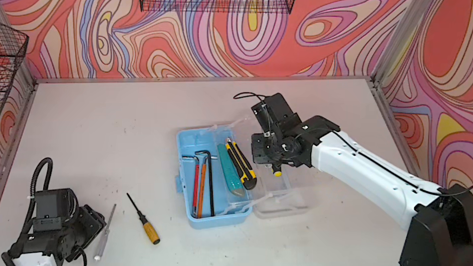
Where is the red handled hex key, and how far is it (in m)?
(196, 175), 1.009 m
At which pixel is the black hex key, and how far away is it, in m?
(211, 185), 0.976 m
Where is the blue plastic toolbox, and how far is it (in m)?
(216, 183), 0.995 m
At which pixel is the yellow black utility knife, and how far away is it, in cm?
(248, 175), 90.0 cm
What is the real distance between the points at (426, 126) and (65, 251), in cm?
99.0
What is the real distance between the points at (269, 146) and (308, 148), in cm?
14.8
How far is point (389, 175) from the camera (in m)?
0.513
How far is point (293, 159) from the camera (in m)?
0.687
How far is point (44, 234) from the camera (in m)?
0.653
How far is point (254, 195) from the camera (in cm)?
89.9
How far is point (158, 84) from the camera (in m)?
1.273
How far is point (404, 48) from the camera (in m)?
1.152
